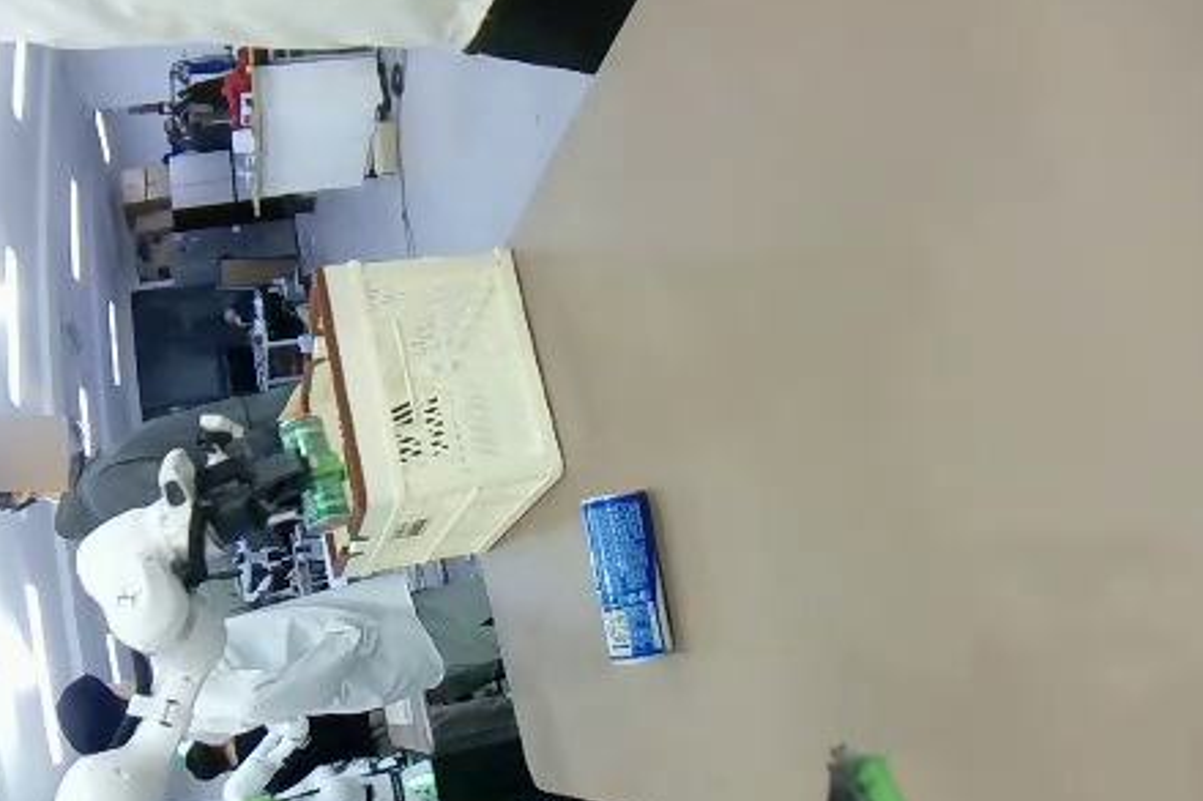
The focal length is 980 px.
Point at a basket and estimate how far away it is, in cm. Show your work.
Pixel: (430, 397)
Edges: (330, 424), (542, 385)
Apparent size = sqrt((542 - 330)^2 + (424 - 385)^2) = 216 px
Physical size: about 21.2 cm
Distance from the camera = focal length * physical size / apparent size = 980 * 21.2 / 216 = 96.2 cm
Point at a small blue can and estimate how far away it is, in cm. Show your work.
Pixel: (619, 520)
Edges: (614, 495), (641, 660)
Apparent size = sqrt((641 - 614)^2 + (660 - 495)^2) = 167 px
Physical size: about 13.4 cm
Distance from the camera = focal length * physical size / apparent size = 980 * 13.4 / 167 = 78.6 cm
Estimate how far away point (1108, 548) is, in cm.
35.9
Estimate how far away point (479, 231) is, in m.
3.602
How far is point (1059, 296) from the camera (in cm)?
36.2
